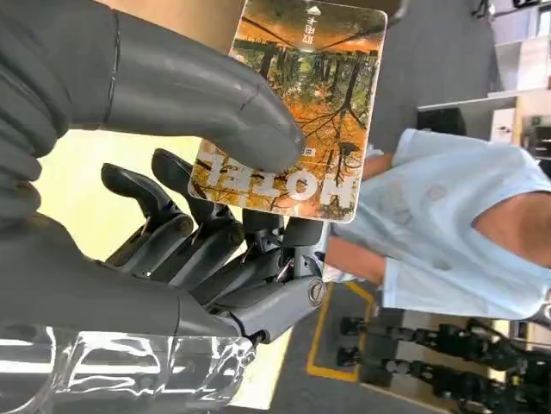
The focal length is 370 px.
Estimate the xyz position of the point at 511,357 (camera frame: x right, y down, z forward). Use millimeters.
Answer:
(1023, 651, 1544)

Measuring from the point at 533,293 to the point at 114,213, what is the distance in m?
0.72

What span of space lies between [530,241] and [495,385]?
1.30 metres

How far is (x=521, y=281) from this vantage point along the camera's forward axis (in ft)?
2.21

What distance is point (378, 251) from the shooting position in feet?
2.71

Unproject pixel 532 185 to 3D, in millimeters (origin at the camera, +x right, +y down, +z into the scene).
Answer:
(496, -41, 690)

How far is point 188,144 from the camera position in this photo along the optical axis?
42.5cm

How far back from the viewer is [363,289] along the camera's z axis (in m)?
2.24

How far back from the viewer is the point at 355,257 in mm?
818

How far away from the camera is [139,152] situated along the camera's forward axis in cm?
38.2

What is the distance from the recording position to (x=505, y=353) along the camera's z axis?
1551 millimetres

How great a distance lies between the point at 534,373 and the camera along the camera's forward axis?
1.52 meters

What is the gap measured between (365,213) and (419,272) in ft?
0.58

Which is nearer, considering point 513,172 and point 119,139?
point 119,139

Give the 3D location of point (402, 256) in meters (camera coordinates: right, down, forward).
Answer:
(0.275, 0.107, 0.793)

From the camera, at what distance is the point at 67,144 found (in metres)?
0.33

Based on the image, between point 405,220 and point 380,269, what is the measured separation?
11.9cm

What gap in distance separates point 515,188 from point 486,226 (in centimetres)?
9.1

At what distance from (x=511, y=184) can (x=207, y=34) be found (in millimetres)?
618

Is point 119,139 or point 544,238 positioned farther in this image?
point 544,238
